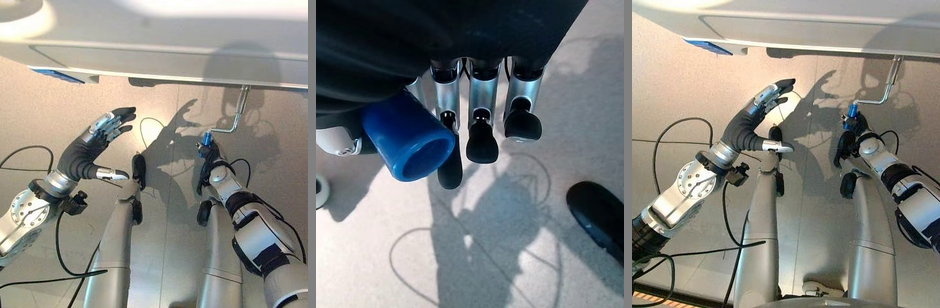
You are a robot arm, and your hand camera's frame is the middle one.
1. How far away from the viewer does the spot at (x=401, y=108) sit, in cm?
The depth is 7 cm.
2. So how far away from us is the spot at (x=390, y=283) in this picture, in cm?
The spot at (x=390, y=283) sits about 39 cm away.
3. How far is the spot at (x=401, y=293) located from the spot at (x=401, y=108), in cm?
I get 44 cm.
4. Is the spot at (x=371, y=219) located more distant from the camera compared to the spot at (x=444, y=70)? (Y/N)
Y
